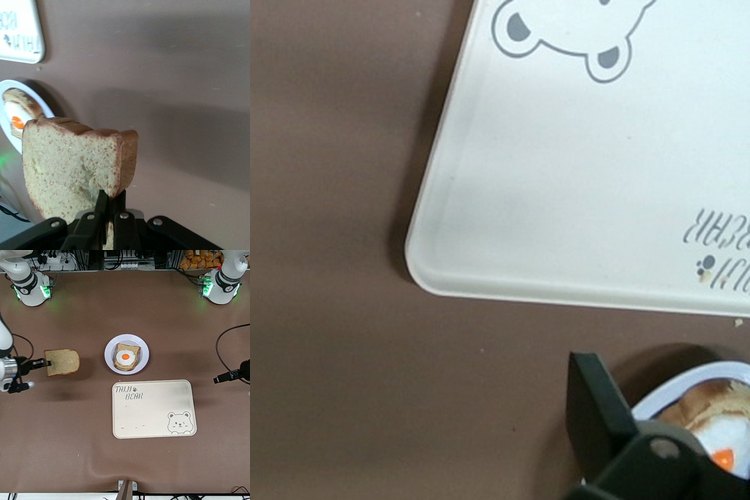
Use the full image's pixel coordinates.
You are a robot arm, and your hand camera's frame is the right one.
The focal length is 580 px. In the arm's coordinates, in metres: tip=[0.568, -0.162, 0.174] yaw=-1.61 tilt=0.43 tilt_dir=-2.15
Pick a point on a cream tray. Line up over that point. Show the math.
Cream tray: at (655, 177)
Where the gripper would land: (302, 191)
Gap right in the image ≈ 0.249 m
Gap up in the image ≈ -0.025 m, after correcting for the viewing angle (in raw pixels, the point is above the landing spot)
Image right, in the arm's axes = (cos(yaw), sin(yaw)) = (cos(-1.61), sin(-1.61)) = (-0.039, -0.999)
Image up, in the arm's axes = (-sin(yaw), cos(yaw)) = (0.999, -0.039)
Move = gap right × image right + gap up × image up = 0.249 × (-0.039, -0.999) + (-0.025) × (0.999, -0.039) = (-0.035, -0.248) m
New position = tip + move = (0.568, -0.162) + (-0.035, -0.248) = (0.533, -0.410) m
Distance to move = √((-0.035)² + (-0.248)²) = 0.250 m
Lined up before moving (within 0.02 m)? 0.250 ≥ 0.02, so no
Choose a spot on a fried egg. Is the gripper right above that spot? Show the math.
Fried egg: at (721, 420)
Where the gripper would land: (302, 191)
Gap right in the image ≈ 0.302 m
Gap up in the image ≈ -0.226 m
Image right, in the arm's axes = (cos(yaw), sin(yaw)) = (cos(-1.61), sin(-1.61)) = (-0.039, -0.999)
Image up, in the arm's axes = (-sin(yaw), cos(yaw)) = (0.999, -0.039)
Move = gap right × image right + gap up × image up = 0.302 × (-0.039, -0.999) + (-0.226) × (0.999, -0.039) = (-0.238, -0.293) m
New position = tip + move = (0.568, -0.162) + (-0.238, -0.293) = (0.330, -0.455) m
Distance to move = √((-0.238)² + (-0.293)²) = 0.377 m
Lined up (within 0.02 m)? 0.377 ≥ 0.02, so no
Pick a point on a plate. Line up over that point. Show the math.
Plate: at (697, 376)
Where the gripper would land: (302, 191)
Gap right in the image ≈ 0.289 m
Gap up in the image ≈ -0.192 m
Image right, in the arm's axes = (cos(yaw), sin(yaw)) = (cos(-1.61), sin(-1.61)) = (-0.039, -0.999)
Image up, in the arm's axes = (-sin(yaw), cos(yaw)) = (0.999, -0.039)
Move = gap right × image right + gap up × image up = 0.289 × (-0.039, -0.999) + (-0.192) × (0.999, -0.039) = (-0.203, -0.281) m
New position = tip + move = (0.568, -0.162) + (-0.203, -0.281) = (0.365, -0.443) m
Distance to move = √((-0.203)² + (-0.281)²) = 0.347 m
Lined up before moving (within 0.02 m)? 0.347 ≥ 0.02, so no
